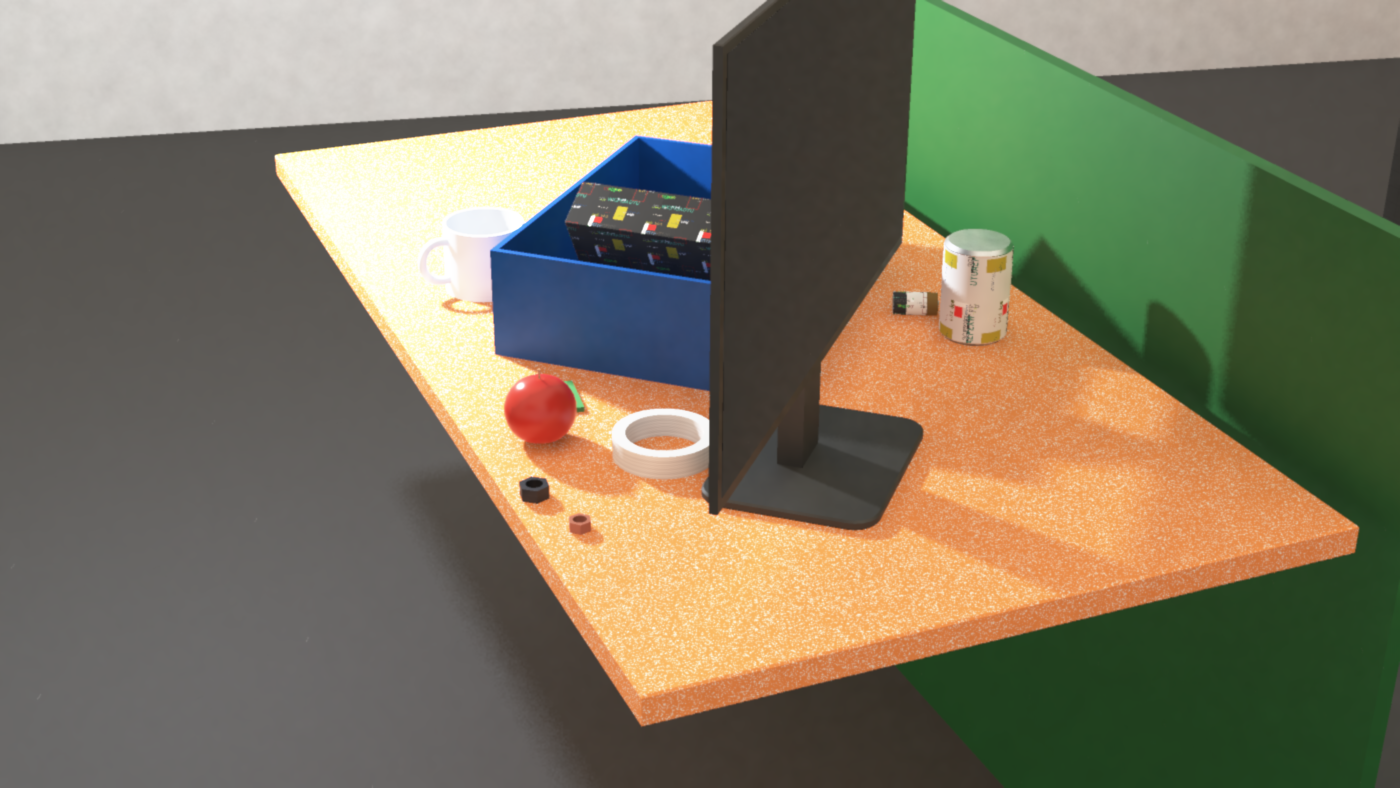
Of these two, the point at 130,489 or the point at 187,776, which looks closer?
the point at 187,776

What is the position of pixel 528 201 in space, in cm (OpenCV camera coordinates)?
(-22.0, -24.7, 249.0)

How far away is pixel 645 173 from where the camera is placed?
236.8 centimetres

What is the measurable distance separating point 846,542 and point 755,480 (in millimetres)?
124

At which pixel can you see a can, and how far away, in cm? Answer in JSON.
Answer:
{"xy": [975, 287], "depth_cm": 206.7}

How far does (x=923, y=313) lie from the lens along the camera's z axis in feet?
7.102

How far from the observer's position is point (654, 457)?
5.970 feet

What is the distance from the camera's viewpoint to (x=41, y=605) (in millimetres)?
2985

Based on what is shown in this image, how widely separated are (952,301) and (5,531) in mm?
1817

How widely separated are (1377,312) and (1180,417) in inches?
9.83

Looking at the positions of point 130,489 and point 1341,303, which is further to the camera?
point 130,489

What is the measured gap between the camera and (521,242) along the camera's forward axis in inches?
81.78

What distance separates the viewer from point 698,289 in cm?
195.3

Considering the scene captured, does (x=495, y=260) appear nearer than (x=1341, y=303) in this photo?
No

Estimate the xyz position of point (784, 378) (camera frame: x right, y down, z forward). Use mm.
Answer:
(73, -13, 1676)

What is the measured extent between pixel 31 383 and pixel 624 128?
1527mm

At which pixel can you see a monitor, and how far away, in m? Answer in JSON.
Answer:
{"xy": [804, 253], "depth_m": 1.677}

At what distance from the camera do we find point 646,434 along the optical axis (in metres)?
1.902

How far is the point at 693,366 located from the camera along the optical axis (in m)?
1.993
